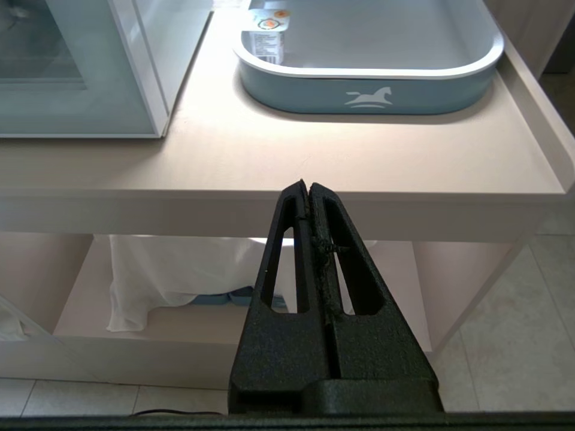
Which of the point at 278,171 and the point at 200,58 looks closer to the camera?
the point at 278,171

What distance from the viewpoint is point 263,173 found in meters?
0.43

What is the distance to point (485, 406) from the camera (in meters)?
1.09

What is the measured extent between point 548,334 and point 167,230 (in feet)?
4.14

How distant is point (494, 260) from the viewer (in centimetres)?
55.3

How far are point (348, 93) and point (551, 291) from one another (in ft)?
4.02

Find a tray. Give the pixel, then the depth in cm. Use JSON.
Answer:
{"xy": [369, 99], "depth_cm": 47.7}

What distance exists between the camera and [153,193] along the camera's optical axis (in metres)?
0.43

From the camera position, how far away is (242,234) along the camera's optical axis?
0.49 meters

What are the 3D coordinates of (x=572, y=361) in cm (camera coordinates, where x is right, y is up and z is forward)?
(84.8, -43.6, 117.5)

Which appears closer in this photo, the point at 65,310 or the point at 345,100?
the point at 345,100

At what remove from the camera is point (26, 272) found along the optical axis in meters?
0.75

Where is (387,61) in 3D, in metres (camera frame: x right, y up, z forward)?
(0.144, 0.223, 0.569)

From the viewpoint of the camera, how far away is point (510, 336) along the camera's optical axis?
1.22 m

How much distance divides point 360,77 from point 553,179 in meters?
0.24

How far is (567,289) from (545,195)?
3.768ft

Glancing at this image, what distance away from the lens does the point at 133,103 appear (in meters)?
0.42

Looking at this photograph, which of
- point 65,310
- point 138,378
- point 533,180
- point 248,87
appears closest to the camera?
point 533,180
